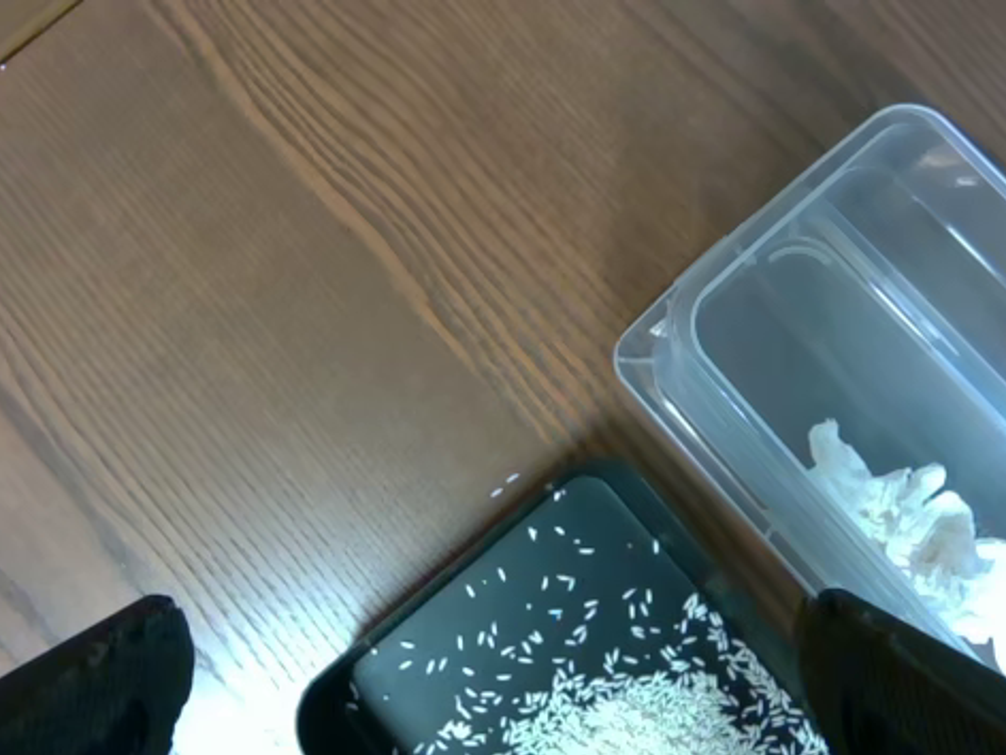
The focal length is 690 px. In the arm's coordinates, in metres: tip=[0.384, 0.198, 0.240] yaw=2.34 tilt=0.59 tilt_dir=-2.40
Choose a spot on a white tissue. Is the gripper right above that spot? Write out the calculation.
White tissue: pixel (998, 585)
Spot straight below the gripper: (475, 518)
Error right in the image: about 0.227 m
Error up in the image: about -0.025 m
Image right, in the arm's axes = (cos(yaw), sin(yaw)) = (cos(2.34), sin(2.34)) = (-0.696, 0.718)
Image up, in the arm's axes = (-sin(yaw), cos(yaw)) = (-0.718, -0.696)
Move = error right * image right + error up * image up = 0.227 * (-0.696, 0.718) + (-0.025) * (-0.718, -0.696) = (-0.140, 0.180) m
Target = tip + move = (0.384, 0.198) + (-0.140, 0.180) = (0.244, 0.378) m
Distance to move = sqrt((-0.140)^2 + 0.180^2) = 0.228 m
Lined up (within 0.02 m)? 0.228 >= 0.02, so no
